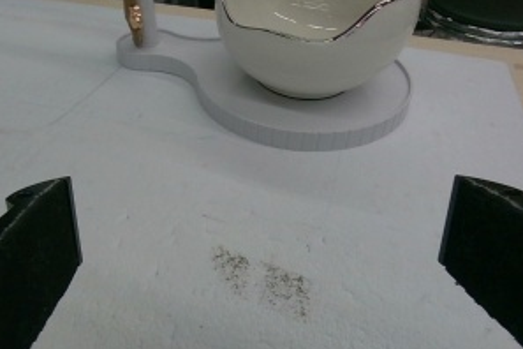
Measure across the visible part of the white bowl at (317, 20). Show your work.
True span ≈ 11.8 cm
Edge pixels: (220, 31), (411, 31)
Span in pixels = 411 − 220 = 191 px
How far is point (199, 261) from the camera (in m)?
0.194
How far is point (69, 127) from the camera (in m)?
0.278
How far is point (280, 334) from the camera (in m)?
0.166
